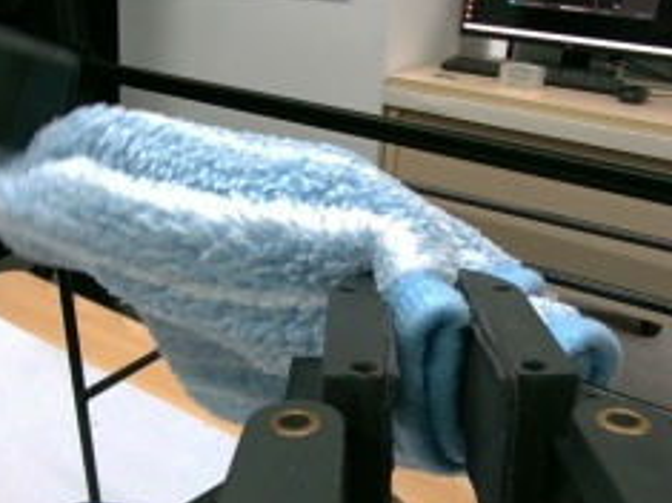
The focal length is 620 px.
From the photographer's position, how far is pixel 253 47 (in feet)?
5.114

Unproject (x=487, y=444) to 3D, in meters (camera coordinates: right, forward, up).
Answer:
(0.020, 0.079, -0.025)

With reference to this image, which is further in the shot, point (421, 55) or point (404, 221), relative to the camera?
point (421, 55)

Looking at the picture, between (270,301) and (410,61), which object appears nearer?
(270,301)

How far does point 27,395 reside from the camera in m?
0.521

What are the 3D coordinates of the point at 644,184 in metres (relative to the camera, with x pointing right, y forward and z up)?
(0.465, 0.916, 0.101)

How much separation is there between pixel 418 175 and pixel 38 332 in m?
1.044

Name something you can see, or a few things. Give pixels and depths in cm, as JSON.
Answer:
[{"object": "sock", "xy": [233, 227], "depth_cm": 11.8}]

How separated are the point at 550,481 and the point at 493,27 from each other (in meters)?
1.776

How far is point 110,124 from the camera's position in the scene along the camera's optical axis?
0.445 feet

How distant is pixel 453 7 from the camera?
1651 millimetres

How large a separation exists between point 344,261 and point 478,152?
0.989 m

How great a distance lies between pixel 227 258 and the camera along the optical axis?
0.118 metres

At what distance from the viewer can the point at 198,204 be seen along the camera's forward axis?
122mm

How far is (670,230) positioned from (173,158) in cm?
130.6

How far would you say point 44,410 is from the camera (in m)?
0.507

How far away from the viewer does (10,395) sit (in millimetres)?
519

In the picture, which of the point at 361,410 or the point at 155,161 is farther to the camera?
the point at 155,161
